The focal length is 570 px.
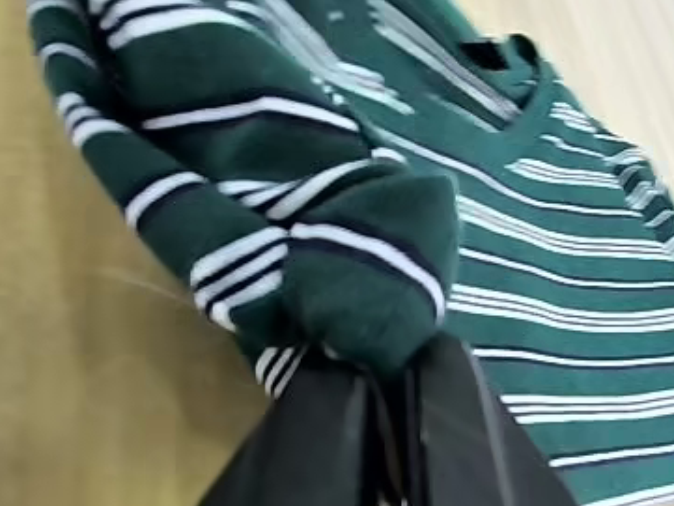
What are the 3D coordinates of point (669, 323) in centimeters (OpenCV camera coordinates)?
(16.0, 3.4, 27.2)

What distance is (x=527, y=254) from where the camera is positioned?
24.1 centimetres

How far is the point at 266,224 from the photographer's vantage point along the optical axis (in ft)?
0.309

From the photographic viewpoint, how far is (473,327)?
20.0 centimetres

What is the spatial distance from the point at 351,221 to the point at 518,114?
220 millimetres

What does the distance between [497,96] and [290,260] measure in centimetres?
22.0

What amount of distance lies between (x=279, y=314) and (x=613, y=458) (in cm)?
18.6

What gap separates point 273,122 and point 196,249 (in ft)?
0.101

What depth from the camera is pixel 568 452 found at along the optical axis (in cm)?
20.2

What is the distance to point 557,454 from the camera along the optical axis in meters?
0.200

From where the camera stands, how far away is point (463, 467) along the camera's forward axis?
0.060 metres

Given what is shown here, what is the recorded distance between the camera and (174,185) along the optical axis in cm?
9.8

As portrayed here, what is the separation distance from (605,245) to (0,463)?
263 mm

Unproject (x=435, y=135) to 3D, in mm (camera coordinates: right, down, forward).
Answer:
(42, -49, 242)

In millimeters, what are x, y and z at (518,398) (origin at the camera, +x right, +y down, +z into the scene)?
(65, 53, 201)

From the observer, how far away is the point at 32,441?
120mm

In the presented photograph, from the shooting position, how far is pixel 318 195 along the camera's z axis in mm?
101

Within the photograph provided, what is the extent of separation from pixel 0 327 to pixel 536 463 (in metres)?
0.117
